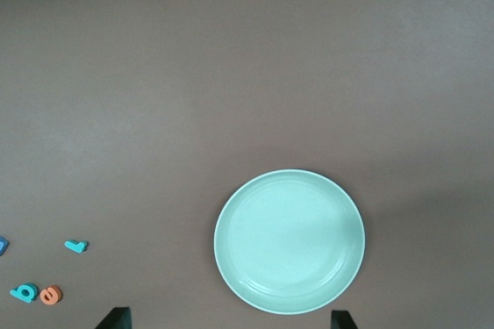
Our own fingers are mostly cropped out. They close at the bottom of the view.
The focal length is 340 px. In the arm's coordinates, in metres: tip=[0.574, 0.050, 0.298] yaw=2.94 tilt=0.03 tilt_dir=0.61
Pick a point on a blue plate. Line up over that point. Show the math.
Blue plate: pixel (290, 236)
Where the gripper would land: (250, 208)
Offset right in the image ~ 0.053 m
Offset up in the image ~ -0.041 m
Image right, in the arm's axes = (cos(yaw), sin(yaw)) = (cos(2.94), sin(2.94)) = (-0.980, 0.200)
Image up, in the arm's axes = (-sin(yaw), cos(yaw)) = (-0.200, -0.980)
Move = offset right * image right + offset up * image up = 0.053 * (-0.980, 0.200) + (-0.041) * (-0.200, -0.980) = (-0.044, 0.051) m
New position = tip + move = (0.574, 0.050) + (-0.044, 0.051) = (0.530, 0.101) m
Length of the move = sqrt((-0.044)**2 + 0.051**2) = 0.067 m
Lined up before the move (within 0.02 m)? 0.067 >= 0.02, so no
